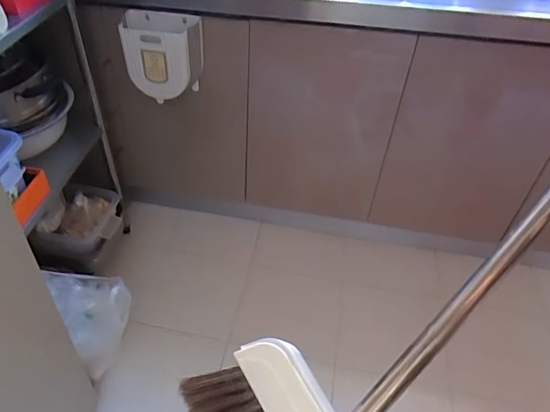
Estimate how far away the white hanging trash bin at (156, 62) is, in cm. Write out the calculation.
Edge pixels: (160, 12), (160, 104)
Real size ≈ 23.0 cm
Size in the image = 104 − 12 = 92 px
Focal length ≈ 450 px
Depth = focal length × real size ÷ size in the image = 450 × 23.0 ÷ 92 = 112.5 cm
